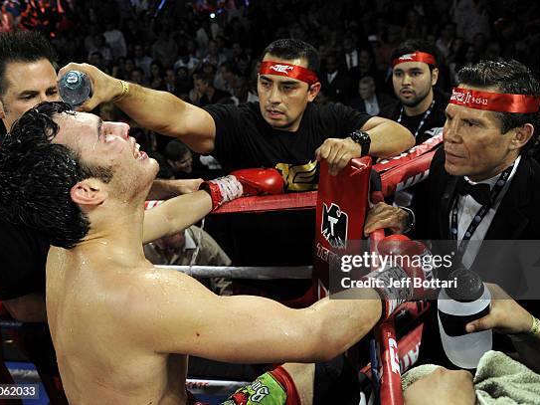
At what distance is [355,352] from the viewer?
6.84ft

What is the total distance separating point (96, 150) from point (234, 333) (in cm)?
62

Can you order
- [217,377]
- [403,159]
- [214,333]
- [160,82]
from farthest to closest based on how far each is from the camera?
[160,82] → [217,377] → [403,159] → [214,333]

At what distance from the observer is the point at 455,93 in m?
2.19

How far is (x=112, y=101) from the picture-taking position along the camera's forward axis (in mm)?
2160

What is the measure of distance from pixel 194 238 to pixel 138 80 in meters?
6.33

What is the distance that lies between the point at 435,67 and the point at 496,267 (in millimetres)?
2392

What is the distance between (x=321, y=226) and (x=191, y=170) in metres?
3.59

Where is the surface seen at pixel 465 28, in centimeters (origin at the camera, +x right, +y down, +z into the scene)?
(252, -223, 785)

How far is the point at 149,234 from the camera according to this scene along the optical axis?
2.19 metres

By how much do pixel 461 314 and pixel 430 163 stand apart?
3.37ft

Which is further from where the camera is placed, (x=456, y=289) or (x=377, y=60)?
(x=377, y=60)

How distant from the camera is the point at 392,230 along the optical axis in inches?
78.9

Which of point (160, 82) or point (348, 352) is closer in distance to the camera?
point (348, 352)

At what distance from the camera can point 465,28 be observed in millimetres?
7849

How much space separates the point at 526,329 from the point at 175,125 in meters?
1.48

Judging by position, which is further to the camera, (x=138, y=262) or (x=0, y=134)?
(x=0, y=134)

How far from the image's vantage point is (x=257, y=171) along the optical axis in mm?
2354

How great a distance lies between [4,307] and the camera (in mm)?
2504

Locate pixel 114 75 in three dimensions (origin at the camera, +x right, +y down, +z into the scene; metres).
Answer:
(-2.54, -2.09, 10.06)

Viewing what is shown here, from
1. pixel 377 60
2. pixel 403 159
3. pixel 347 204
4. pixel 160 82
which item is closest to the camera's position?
pixel 347 204

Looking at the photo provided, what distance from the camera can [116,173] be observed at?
1.67 meters

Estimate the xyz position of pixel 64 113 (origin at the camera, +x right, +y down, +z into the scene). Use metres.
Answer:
(-0.57, -0.24, 1.69)
